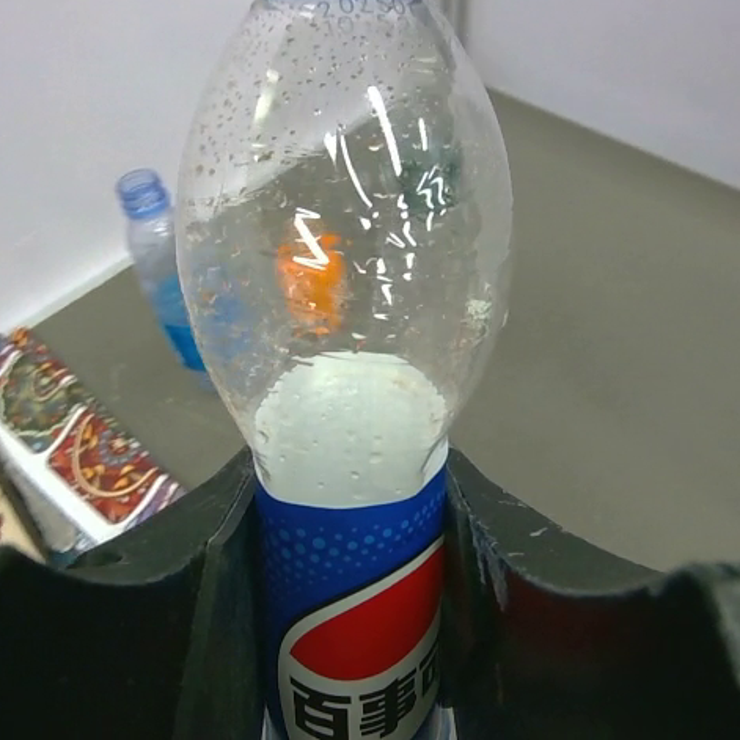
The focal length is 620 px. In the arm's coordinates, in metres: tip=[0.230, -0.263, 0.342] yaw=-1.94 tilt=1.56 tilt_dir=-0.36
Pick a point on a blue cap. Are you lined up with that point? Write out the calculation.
Blue cap: pixel (143, 197)
Going straight down, the gripper lands at: (352, 443)
Gap right in the image ≈ -0.159 m
Gap up in the image ≈ 0.270 m
Image right, in the arm's axes = (cos(yaw), sin(yaw)) = (cos(-1.94), sin(-1.94)) = (-0.361, -0.933)
Image up, in the arm's axes = (-sin(yaw), cos(yaw)) = (0.933, -0.361)
Move = gap right * image right + gap up * image up = -0.159 * (-0.361, -0.933) + 0.270 * (0.933, -0.361) = (0.309, 0.051) m
Target = tip + move = (0.230, -0.263) + (0.309, 0.051) = (0.539, -0.212) m
Length of the move = sqrt(0.309^2 + 0.051^2) = 0.313 m
Lined up (within 0.02 m)? 0.313 >= 0.02, so no
